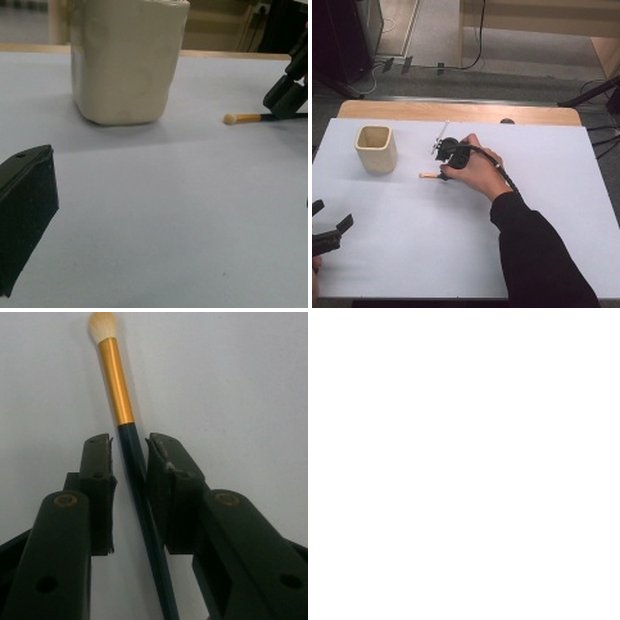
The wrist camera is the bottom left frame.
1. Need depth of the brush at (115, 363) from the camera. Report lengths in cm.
About 11.3 centimetres
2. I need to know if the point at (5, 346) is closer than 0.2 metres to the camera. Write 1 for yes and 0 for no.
1
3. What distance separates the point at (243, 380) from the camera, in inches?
About 5.0 inches
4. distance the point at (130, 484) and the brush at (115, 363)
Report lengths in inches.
About 2.0 inches
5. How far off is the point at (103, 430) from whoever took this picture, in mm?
About 118 millimetres
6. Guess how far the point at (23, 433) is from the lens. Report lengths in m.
About 0.113 metres
